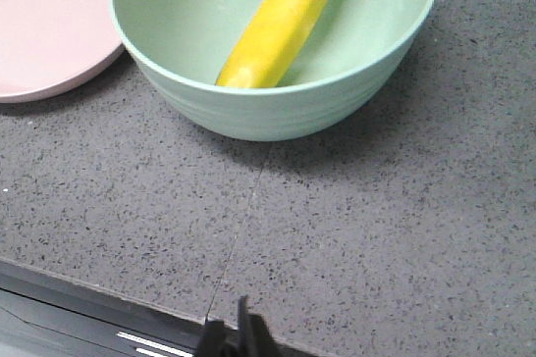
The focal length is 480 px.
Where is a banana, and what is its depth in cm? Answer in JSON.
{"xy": [268, 44], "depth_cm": 32.5}
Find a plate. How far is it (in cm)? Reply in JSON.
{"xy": [14, 48], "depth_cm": 42.5}
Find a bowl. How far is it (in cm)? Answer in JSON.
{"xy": [278, 94], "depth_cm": 24.8}
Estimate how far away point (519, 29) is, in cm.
38.0
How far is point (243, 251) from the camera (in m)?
0.314
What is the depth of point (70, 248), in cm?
32.8
